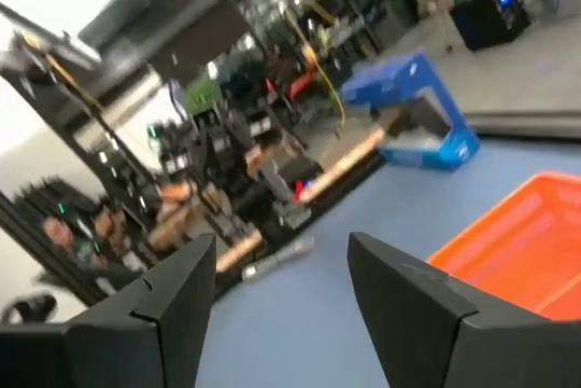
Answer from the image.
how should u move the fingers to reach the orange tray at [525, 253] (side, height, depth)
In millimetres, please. To get to the orange tray: 235 mm right, 108 mm down and 182 mm forward.
